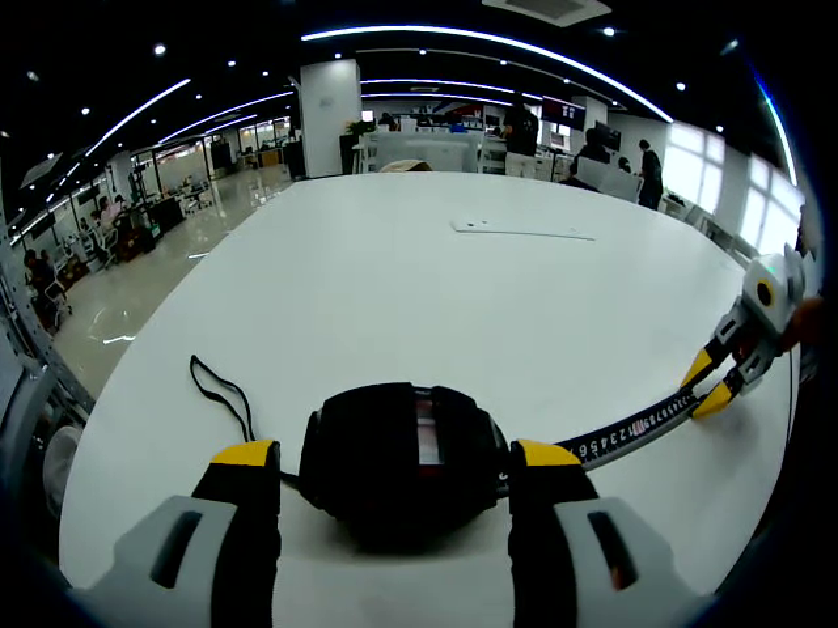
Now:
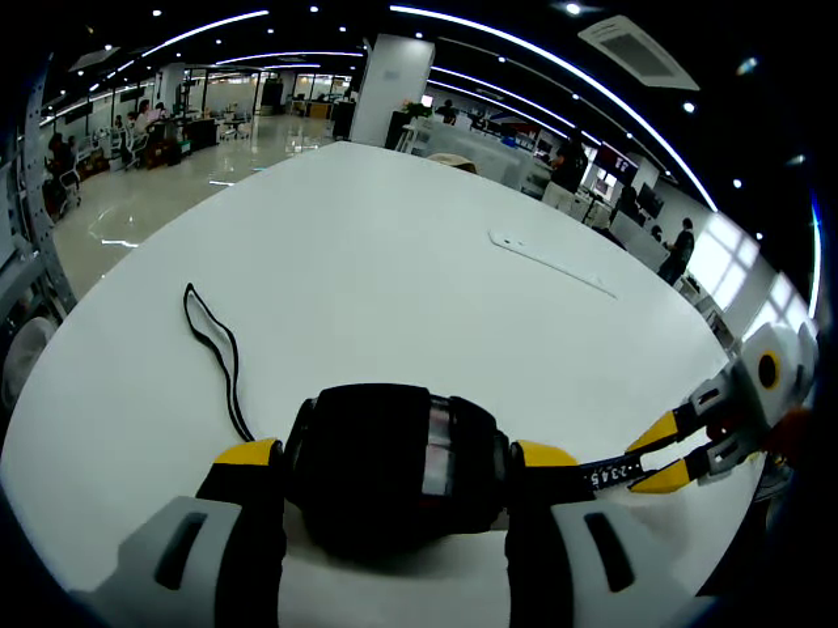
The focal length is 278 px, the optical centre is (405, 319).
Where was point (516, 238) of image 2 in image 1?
[479, 218]
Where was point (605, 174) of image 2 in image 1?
[557, 126]
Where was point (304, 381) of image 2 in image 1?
[310, 408]
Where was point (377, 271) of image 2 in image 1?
[355, 292]
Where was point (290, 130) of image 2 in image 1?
[249, 184]
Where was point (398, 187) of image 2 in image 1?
[359, 208]
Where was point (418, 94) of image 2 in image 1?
[357, 112]
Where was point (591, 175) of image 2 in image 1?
[545, 133]
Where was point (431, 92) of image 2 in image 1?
[369, 105]
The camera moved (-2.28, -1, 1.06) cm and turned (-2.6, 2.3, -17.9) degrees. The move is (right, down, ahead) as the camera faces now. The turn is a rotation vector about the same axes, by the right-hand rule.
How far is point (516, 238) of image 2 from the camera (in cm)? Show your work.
In image 1: (479, 218)
Lens distortion: too large to triangulate
Estimated depth ≈ 46.3 cm
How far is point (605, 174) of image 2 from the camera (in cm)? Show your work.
In image 1: (557, 126)
Lens distortion: too large to triangulate
Estimated depth ≈ 259.9 cm
